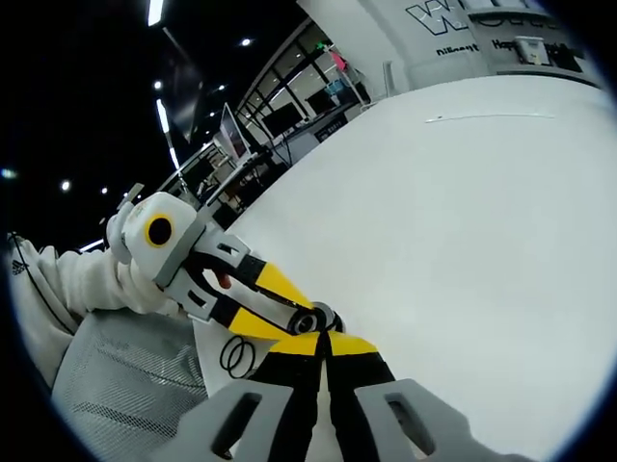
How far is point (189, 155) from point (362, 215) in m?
5.574

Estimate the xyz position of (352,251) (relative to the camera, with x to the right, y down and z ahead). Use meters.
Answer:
(0.033, 0.015, 0.196)

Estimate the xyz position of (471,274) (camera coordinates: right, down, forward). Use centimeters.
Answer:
(10.2, 2.5, 10.6)

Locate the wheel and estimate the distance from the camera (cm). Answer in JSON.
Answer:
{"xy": [313, 320], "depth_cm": 13.3}

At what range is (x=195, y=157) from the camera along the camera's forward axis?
4245 millimetres

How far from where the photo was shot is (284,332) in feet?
0.445

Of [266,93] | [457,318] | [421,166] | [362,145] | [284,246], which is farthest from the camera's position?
[266,93]

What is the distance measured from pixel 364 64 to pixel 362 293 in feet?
8.234

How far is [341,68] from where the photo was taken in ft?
5.855

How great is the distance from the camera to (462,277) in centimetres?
11.0

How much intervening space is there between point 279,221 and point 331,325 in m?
0.266

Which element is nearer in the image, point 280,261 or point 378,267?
point 378,267

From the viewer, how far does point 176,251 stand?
0.130 meters

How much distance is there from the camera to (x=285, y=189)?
1.656ft

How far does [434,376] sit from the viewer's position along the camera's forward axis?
0.078 m

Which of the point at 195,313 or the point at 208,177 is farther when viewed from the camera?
the point at 208,177

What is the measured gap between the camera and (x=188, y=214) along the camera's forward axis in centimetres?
13.3

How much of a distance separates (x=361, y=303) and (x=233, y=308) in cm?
9.7
